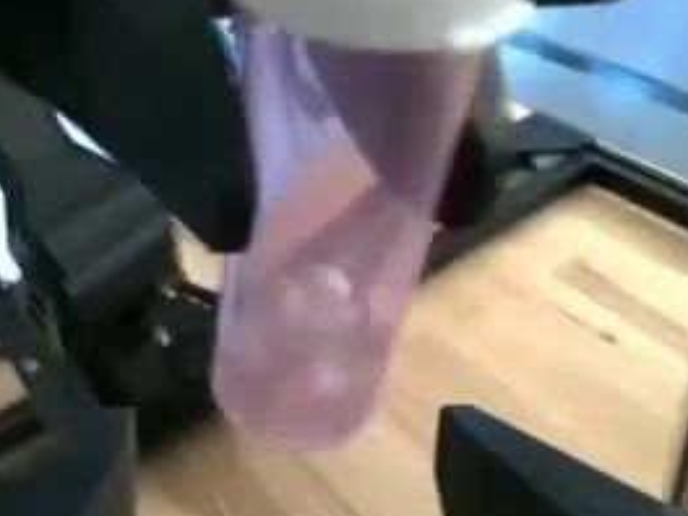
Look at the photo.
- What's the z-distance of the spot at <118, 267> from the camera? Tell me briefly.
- From the lens, the spot at <118, 267> is about 0.441 m away.
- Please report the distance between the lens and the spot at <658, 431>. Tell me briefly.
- The depth of the spot at <658, 431> is 0.478 m.
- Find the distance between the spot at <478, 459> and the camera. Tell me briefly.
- The distance from the camera to the spot at <478, 459> is 0.094 m.
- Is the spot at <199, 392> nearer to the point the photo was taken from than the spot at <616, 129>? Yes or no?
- Yes
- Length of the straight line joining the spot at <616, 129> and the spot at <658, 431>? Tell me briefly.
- Going straight from the spot at <616, 129> to the spot at <658, 431> covers 1.824 m.
